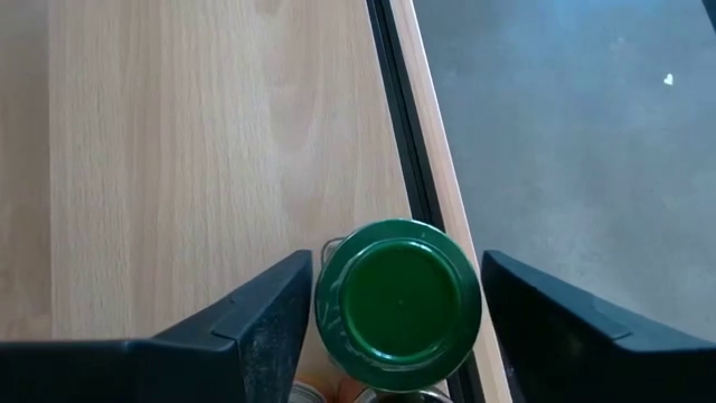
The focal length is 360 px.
> For a straight-on approach to the green-lidded jar at (398, 307), what lateral and vertical repositioning does the gripper need first? Answer in a sentence.
You'd go 0.1 in to the left and 0.1 in down.
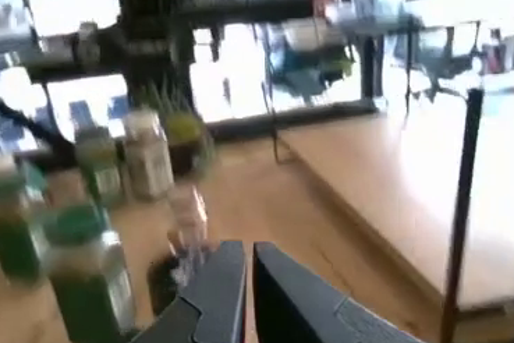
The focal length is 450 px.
> For a straight-on approach to the green-lidded jar at (84, 262), what lateral and vertical repositioning does the gripper need first? Answer in a sentence.
You'd go 3.6 in to the left and 4.0 in down.
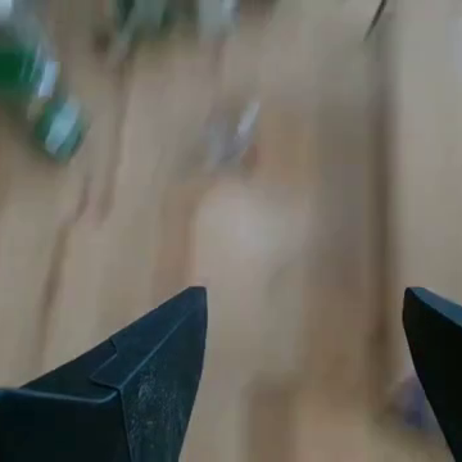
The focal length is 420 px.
> For a straight-on approach to the green-lidded spice jar at (19, 77), what lateral and vertical repositioning does the gripper need first? Answer in a sentence.
You'd go 7.2 in to the left and 2.2 in up.
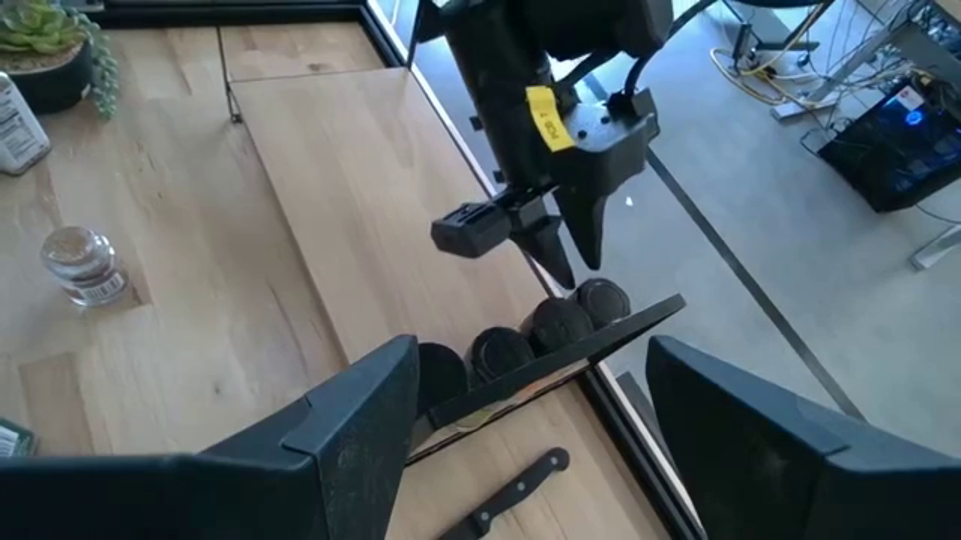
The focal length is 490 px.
> For a straight-on approach to the dark knife at (551, 462), what lateral and vertical repositioning does the gripper need first? Answer in a sentence.
You'd go 1.7 in to the right and 9.8 in down.
